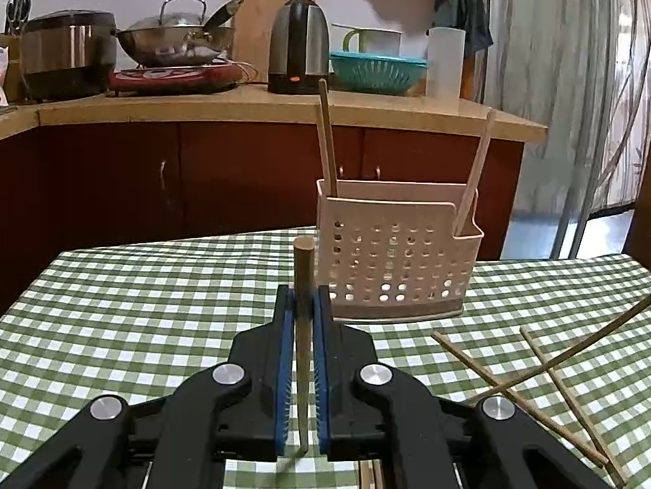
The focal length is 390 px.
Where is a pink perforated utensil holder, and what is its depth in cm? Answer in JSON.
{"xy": [390, 254], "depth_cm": 39.6}
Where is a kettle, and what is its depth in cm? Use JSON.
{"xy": [298, 44], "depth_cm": 83.1}
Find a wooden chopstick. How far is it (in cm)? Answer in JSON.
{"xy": [584, 418], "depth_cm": 25.4}
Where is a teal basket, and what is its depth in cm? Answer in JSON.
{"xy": [362, 70], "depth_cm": 100.2}
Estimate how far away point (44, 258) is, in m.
0.788
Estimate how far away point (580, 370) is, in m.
0.323
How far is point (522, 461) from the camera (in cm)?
4.6
